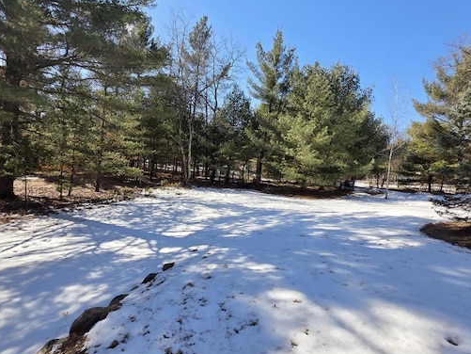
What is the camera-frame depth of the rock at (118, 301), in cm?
358.8
